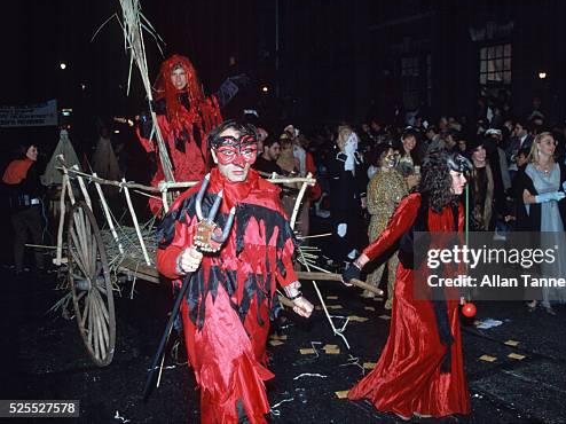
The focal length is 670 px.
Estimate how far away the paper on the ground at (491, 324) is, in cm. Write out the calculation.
Endpoints: (476, 327), (502, 320)
Actual size ≈ 29.2 cm
Apparent size = √((502 - 476)² + (327 - 320)²) = 27 px
Distance from the camera = focal length × actual size / apparent size = 670 × 29.2 / 27 = 724.6 cm
